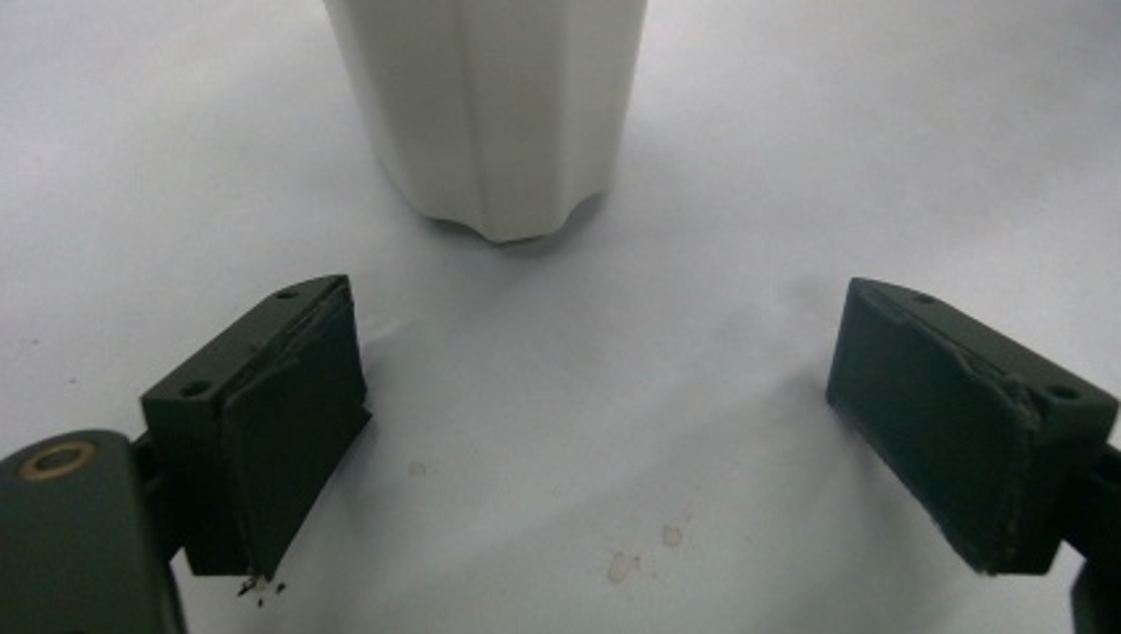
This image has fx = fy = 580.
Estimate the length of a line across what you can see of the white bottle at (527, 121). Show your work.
Real size ≈ 4.3 cm
Opposite edges: (368, 121), (622, 121)
Size in pixels = 622 - 368 = 254 px
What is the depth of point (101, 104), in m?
0.129
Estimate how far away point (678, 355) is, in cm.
10.6
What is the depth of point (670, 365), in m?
0.104
